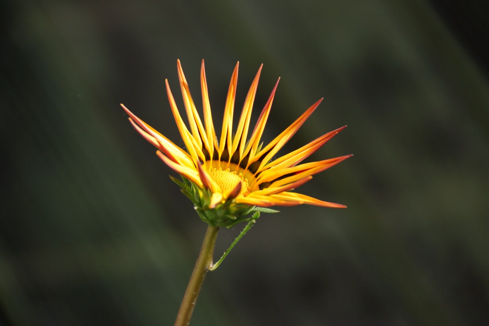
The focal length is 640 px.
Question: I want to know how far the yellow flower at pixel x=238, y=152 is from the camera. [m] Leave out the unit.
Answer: 0.203

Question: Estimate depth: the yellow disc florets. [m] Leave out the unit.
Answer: 0.199

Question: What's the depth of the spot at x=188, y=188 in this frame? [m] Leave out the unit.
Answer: 0.190

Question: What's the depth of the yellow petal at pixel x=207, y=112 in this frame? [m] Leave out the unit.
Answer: 0.191

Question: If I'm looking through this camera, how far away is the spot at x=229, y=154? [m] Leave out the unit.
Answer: 0.203

